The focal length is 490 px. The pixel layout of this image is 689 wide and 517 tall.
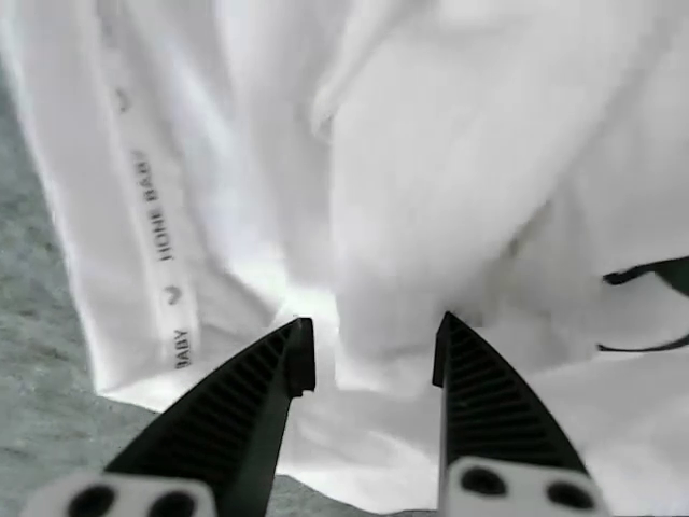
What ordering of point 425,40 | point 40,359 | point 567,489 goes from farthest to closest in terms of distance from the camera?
1. point 40,359
2. point 425,40
3. point 567,489

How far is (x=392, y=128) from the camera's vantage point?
0.113 m

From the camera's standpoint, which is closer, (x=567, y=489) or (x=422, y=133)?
(x=567, y=489)

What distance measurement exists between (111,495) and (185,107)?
0.087 meters

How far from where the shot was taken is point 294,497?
0.189 metres

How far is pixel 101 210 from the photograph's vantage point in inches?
4.73

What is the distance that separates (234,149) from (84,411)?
0.377ft

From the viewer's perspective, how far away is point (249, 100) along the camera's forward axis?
11.7cm

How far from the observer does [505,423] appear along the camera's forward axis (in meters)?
0.089

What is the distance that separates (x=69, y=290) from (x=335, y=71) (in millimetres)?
103

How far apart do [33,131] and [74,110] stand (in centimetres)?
1.0

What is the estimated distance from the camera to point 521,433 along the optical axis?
0.283 feet

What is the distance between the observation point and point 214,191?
0.132 metres

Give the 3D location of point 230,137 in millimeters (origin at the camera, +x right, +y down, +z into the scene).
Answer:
(-25, -30, 123)

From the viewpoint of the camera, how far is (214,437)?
0.089 m

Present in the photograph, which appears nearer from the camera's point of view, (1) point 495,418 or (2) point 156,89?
(1) point 495,418

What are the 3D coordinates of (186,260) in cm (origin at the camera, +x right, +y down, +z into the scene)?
(-3.9, 0.1, 13.4)

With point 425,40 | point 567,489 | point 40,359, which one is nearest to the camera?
point 567,489

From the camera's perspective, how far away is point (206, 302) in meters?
0.139

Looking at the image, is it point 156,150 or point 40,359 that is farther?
point 40,359

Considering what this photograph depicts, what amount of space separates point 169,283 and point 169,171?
3.0 centimetres

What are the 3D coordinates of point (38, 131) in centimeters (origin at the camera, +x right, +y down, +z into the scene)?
(-6.6, -2.8, 11.1)
